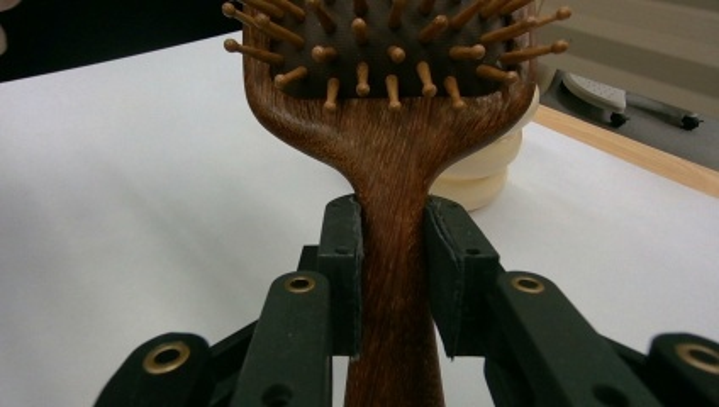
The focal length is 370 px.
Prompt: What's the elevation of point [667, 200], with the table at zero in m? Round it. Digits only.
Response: 0.00

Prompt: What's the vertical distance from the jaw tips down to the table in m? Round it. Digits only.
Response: 0.12

